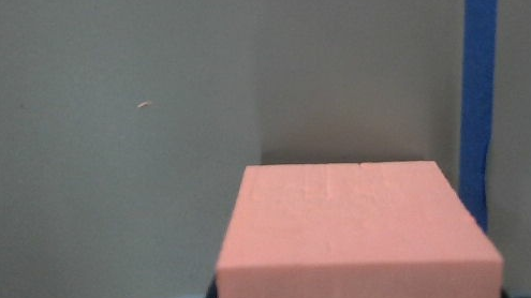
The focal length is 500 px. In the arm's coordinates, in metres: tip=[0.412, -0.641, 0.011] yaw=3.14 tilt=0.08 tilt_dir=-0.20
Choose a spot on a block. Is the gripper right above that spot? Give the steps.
Block: at (340, 250)
Going straight down, the gripper lands at: (345, 246)
Gap right in the image ≈ 0.000 m
Gap up in the image ≈ 0.026 m
Image right, in the arm's axes = (cos(yaw), sin(yaw)) = (cos(3.14), sin(3.14)) = (-1.000, 0.002)
Image up, in the arm's axes = (-sin(yaw), cos(yaw)) = (-0.002, -1.000)
Move = gap right · image right + gap up · image up = 0.000 · (-1.000, 0.002) + 0.026 · (-0.002, -1.000) = (0.000, -0.026) m
Target = tip + move = (0.412, -0.641) + (0.000, -0.026) = (0.412, -0.667) m
Length of the move = √(0.000² + (-0.026)²) = 0.026 m
Lined up (within 0.02 m)? 0.026 ≥ 0.02, so no
